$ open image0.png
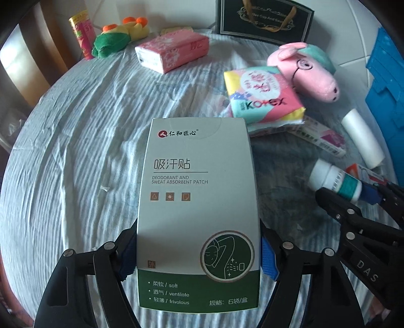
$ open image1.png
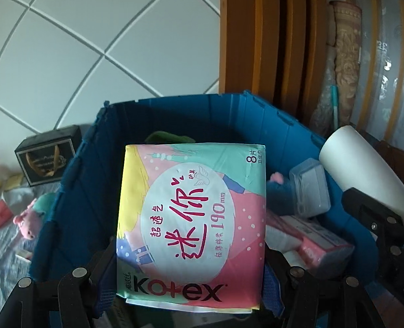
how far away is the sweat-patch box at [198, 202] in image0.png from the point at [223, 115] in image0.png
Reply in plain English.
Approximately 12.4 centimeters.

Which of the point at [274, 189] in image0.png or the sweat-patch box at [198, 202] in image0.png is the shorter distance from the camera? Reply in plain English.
The sweat-patch box at [198, 202] in image0.png is nearer.

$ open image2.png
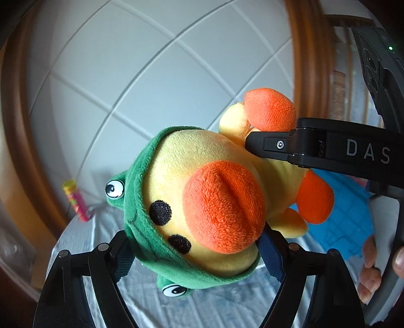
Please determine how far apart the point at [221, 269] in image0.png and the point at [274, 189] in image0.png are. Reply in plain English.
Approximately 9.7 centimeters.

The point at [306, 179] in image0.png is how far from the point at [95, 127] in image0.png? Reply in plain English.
Somewhere around 28.2 centimeters.

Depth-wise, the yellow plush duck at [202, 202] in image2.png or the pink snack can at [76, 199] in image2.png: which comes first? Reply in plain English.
Going with the yellow plush duck.

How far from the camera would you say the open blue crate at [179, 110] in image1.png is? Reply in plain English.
Depth: 54.6 centimeters.

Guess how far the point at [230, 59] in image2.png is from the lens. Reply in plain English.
Its depth is about 60.1 centimeters.

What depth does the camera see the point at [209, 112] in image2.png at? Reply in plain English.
Looks like 70.2 centimeters.

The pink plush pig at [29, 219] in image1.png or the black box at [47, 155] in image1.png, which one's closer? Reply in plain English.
That's the pink plush pig.

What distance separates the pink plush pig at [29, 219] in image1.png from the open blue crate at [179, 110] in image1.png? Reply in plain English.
Around 53.5 centimeters.

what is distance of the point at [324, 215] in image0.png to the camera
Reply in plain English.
Maybe 12.4 centimeters.

